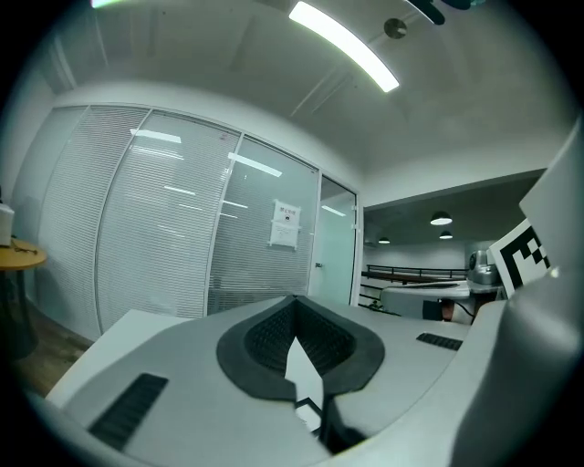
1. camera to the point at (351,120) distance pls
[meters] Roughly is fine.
About 2.1 m
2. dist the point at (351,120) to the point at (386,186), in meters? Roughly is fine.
About 1.4 m
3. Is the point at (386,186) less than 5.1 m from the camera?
Yes
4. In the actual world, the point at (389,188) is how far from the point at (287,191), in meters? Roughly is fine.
About 1.9 m
